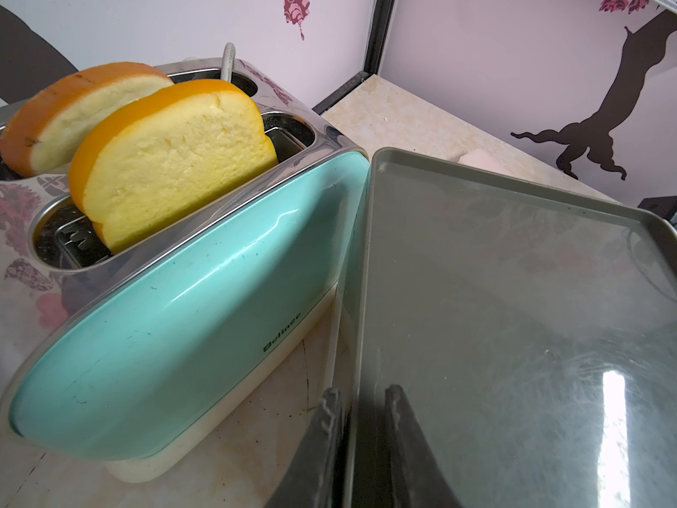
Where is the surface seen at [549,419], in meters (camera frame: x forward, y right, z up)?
(0.104, 0.081, -0.059)

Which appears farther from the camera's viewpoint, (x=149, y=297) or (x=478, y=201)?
(x=478, y=201)

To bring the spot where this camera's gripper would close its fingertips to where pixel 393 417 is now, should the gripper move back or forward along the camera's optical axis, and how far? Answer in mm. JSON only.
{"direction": "back", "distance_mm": 20}

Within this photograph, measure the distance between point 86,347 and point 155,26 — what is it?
0.961ft

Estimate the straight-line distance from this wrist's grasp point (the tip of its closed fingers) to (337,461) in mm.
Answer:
16

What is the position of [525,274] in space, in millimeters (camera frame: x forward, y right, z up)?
(139, 97, -10)

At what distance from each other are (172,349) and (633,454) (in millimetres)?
197

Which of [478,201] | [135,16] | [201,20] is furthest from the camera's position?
[201,20]

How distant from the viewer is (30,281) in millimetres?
123

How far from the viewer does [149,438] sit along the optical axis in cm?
18.3

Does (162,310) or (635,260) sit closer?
(162,310)

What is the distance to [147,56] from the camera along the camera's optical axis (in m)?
0.283

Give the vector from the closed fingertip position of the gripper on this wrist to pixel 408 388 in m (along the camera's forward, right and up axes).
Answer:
(0.012, 0.020, -0.001)

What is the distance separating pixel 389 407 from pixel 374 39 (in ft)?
2.519

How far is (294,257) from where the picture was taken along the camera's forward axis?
18.1cm

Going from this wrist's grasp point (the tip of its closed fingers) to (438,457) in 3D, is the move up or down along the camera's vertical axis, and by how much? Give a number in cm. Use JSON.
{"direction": "down", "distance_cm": 1.9}

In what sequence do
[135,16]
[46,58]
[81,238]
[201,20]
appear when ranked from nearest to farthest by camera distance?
[81,238] < [46,58] < [135,16] < [201,20]

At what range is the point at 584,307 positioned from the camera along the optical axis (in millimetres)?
132

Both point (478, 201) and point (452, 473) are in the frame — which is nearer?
point (452, 473)

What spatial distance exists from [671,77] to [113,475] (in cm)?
91.6

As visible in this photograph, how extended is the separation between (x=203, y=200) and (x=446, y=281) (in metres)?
0.140

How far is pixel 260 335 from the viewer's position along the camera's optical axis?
20.9 cm

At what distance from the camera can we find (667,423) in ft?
0.349

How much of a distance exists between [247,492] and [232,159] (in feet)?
0.790

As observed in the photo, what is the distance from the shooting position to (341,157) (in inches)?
7.33

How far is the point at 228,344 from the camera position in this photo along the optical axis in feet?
0.589

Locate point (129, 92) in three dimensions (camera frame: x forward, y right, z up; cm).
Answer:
(15.5, -10.9, 7.9)
